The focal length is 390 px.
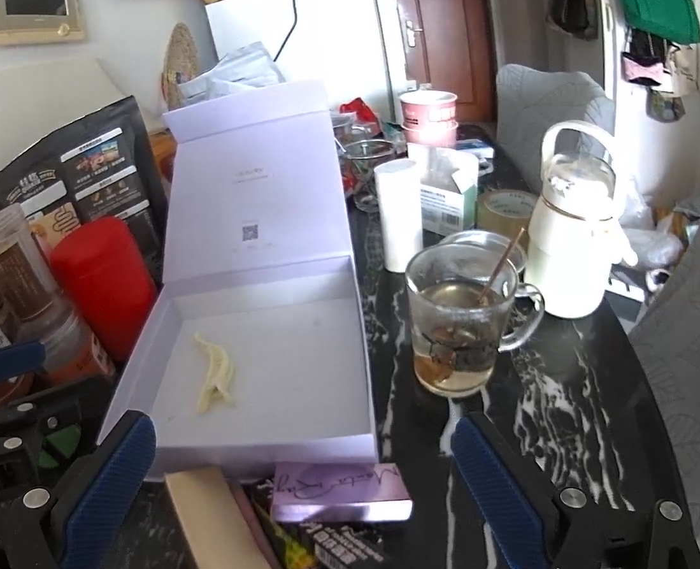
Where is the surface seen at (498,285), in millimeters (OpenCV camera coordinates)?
(119, 0, 298)

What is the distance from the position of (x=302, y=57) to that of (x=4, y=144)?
0.775 metres

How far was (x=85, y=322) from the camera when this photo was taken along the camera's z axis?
33.5 cm

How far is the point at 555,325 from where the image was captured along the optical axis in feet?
1.232

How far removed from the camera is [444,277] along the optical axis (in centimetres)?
31.9

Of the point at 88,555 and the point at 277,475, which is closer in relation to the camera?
the point at 88,555

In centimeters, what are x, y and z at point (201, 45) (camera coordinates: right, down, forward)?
(-42.1, -72.7, 96.0)

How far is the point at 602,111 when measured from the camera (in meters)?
0.446

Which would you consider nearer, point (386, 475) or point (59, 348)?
point (386, 475)

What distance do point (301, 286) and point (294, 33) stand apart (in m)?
0.801

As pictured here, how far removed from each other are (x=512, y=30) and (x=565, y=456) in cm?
353.0

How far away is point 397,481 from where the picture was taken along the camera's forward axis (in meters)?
0.244

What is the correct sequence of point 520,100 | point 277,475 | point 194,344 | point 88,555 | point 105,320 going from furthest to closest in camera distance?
point 520,100 → point 194,344 → point 105,320 → point 277,475 → point 88,555

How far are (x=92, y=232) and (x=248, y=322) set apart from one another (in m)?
0.204

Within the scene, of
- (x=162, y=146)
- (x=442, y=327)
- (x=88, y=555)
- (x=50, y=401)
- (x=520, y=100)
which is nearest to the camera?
(x=88, y=555)

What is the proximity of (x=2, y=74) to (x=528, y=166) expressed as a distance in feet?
3.119

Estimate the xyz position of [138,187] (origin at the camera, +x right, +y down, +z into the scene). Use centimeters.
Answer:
(-26.0, -12.5, 42.8)

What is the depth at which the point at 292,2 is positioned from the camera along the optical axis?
820mm

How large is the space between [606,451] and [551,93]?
26.85 inches

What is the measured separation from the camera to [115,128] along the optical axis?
395mm

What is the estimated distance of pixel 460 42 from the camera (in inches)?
124.47

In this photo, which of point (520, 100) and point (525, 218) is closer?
point (525, 218)

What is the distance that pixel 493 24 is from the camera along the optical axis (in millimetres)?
2877
